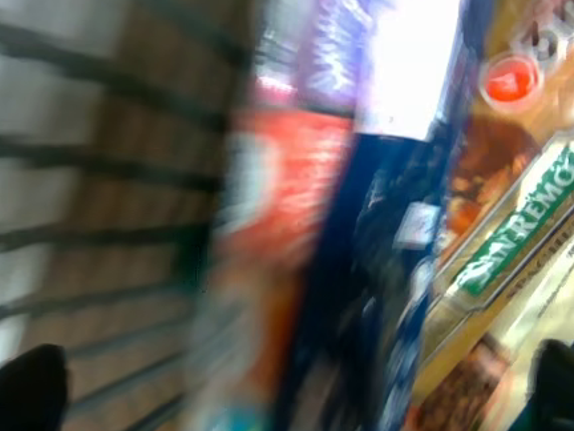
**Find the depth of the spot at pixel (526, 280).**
Around 0.216m.

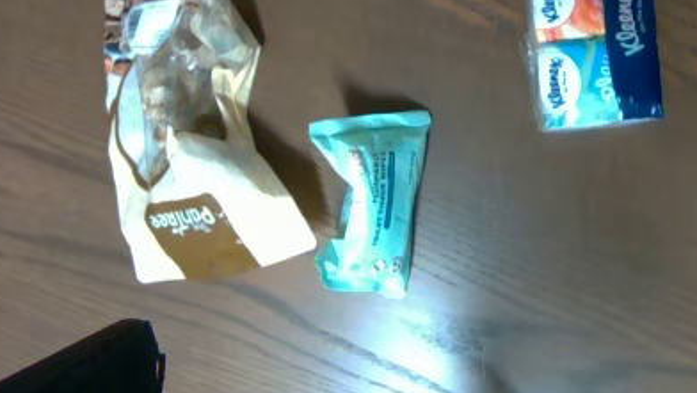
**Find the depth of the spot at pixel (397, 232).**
Around 0.385m.

